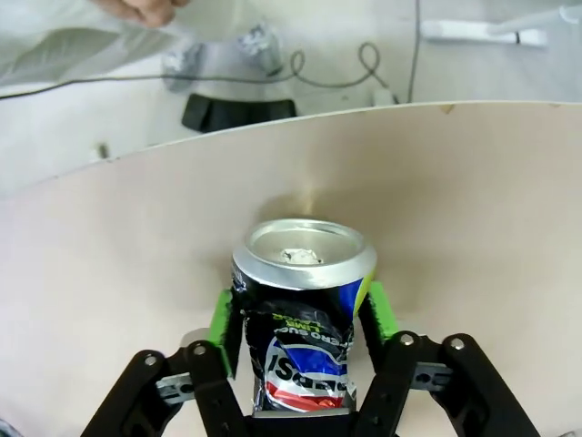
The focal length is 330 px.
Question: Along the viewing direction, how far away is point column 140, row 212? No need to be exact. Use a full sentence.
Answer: The picture puts point column 140, row 212 at a depth of 13 cm.

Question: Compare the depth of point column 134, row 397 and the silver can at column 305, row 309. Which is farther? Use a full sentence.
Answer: Of point column 134, row 397 and the silver can at column 305, row 309, the more remote from the camera is the silver can at column 305, row 309.

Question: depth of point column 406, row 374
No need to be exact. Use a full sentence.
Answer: The distance from the camera to point column 406, row 374 is 9 cm.

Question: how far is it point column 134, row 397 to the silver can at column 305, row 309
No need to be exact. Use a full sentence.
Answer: distance from point column 134, row 397 to the silver can at column 305, row 309 is roughly 6 cm

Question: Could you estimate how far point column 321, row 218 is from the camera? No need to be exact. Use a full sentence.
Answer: The distance between the lens and point column 321, row 218 is 13 cm.

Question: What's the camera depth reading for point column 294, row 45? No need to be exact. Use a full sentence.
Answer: The range from the camera to point column 294, row 45 is 66 cm.

